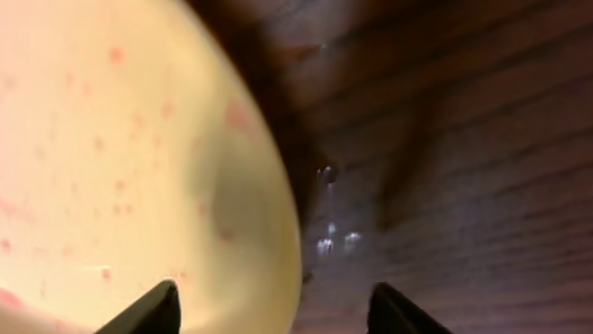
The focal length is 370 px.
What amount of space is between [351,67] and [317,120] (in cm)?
1.6

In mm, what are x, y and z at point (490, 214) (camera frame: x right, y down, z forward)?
(52, 13, 101)

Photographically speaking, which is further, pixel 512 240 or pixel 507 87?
pixel 512 240

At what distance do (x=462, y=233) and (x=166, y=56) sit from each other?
9.3cm

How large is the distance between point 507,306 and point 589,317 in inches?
0.86

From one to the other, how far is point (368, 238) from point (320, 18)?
64 mm

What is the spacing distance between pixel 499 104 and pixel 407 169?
0.026 m

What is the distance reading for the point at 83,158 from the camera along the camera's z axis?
0.110 m

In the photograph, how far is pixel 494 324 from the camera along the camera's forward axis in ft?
0.399

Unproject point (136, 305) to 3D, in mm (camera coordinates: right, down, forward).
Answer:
(-34, 29, 75)

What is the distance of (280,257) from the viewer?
11.6 cm

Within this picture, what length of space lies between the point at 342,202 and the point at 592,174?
6.0 cm

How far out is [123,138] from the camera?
10.4 centimetres

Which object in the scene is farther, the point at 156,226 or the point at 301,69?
the point at 156,226

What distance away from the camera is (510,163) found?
0.093 m

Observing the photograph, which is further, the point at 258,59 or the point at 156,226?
the point at 156,226

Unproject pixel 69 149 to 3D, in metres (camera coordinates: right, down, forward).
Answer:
(-0.071, -0.006, 0.110)

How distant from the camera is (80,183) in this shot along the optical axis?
0.116 m

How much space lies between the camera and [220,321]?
0.448 feet

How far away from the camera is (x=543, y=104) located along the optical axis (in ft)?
0.279

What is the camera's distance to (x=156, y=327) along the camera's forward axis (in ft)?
0.248
